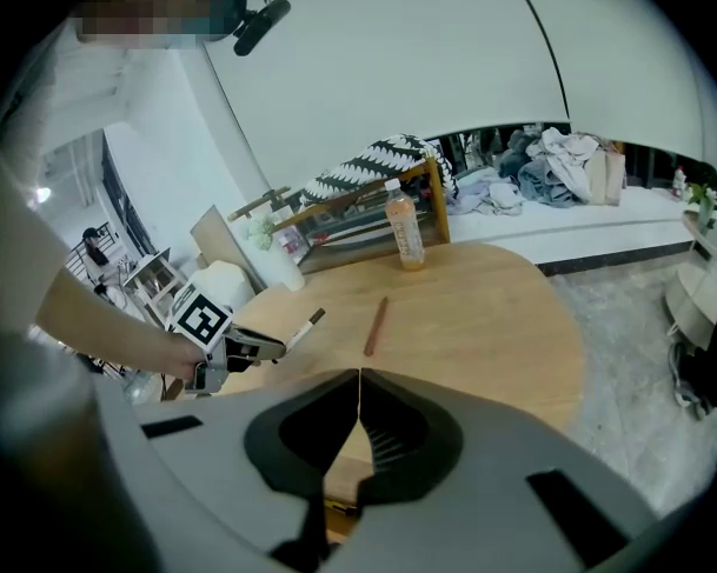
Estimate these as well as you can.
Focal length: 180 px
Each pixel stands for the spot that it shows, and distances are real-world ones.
Q1. Measure point column 398, row 127 to point column 518, row 285, straight line.
A1. Taking depth into account, point column 398, row 127 and point column 518, row 285 are 85.0 centimeters apart.

Q2. Pick the farther one: point column 505, row 172 or point column 518, row 285.
A2. Comparing how far point column 505, row 172 and point column 518, row 285 are from the camera, the farther is point column 505, row 172.

Q3. How far away from the viewer does point column 246, row 314 sit?
A3. Looking through the camera, point column 246, row 314 is about 64.2 centimeters away.

Q4. Tell me the distance from the viewpoint to point column 220, row 286.
A4. Point column 220, row 286 is at a depth of 125.3 centimeters.

